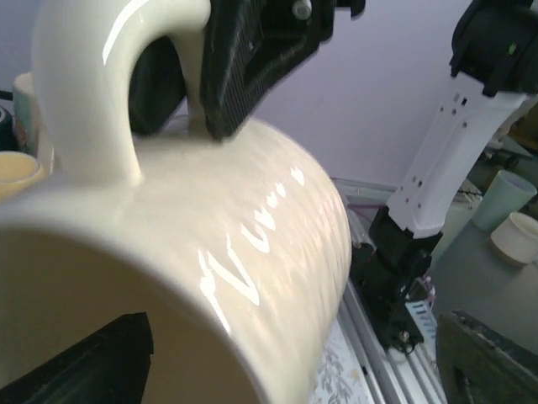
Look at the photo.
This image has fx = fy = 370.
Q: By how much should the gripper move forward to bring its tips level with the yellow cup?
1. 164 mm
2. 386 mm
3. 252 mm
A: 3. 252 mm
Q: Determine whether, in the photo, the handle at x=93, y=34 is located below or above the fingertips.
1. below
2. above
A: 2. above
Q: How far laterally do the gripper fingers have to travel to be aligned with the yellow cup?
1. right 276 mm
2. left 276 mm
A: 2. left 276 mm
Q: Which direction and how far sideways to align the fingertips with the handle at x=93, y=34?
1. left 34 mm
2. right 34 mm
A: 1. left 34 mm
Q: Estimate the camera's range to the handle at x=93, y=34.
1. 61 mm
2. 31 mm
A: 1. 61 mm
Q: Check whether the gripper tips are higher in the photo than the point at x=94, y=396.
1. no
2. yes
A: 2. yes
